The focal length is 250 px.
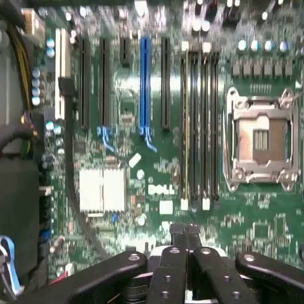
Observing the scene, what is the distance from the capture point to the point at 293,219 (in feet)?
0.79

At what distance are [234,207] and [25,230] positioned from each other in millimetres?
193

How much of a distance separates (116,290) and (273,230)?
205 millimetres

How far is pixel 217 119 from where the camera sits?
24.6cm

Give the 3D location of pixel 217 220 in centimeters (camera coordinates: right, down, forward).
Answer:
(6.6, 6.9, 24.8)

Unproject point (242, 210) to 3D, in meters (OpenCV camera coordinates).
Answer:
(0.092, 0.059, 0.246)

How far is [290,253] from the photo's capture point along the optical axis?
9.53 inches

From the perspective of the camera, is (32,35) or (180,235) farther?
(32,35)

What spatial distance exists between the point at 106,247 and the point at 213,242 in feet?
0.35

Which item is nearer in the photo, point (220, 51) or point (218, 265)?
point (218, 265)

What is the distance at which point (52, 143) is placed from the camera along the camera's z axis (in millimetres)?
261

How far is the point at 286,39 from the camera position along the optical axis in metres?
0.24

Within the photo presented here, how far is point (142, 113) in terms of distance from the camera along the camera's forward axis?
24.6cm

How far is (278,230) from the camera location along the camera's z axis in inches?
9.56

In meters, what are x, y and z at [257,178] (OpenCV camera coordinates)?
(0.104, 0.026, 0.240)

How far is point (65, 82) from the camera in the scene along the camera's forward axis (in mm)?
239

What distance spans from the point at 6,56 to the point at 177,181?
19.7cm

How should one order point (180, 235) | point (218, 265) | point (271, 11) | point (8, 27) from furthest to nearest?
1. point (271, 11)
2. point (8, 27)
3. point (180, 235)
4. point (218, 265)

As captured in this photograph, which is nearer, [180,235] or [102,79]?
[180,235]

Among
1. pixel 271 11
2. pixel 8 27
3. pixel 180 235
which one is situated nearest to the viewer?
pixel 180 235

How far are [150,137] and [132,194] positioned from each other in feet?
0.20

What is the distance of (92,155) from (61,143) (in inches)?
1.32

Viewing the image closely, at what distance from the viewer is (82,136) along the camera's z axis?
0.26 metres
